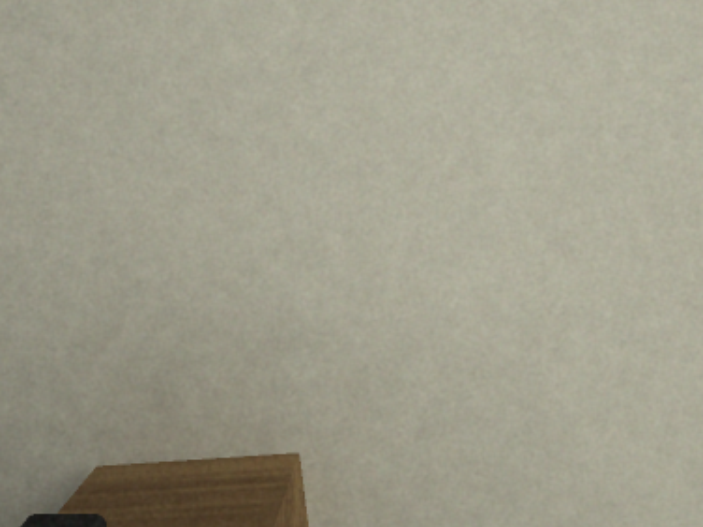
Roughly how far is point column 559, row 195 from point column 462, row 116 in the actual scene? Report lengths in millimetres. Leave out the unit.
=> 27
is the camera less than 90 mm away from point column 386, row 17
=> Nope
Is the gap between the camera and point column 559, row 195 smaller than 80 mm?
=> Nope
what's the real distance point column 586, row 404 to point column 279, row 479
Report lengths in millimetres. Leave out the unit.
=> 72
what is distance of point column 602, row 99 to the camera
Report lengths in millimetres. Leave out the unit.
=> 186
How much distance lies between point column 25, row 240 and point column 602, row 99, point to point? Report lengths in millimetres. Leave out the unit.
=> 134
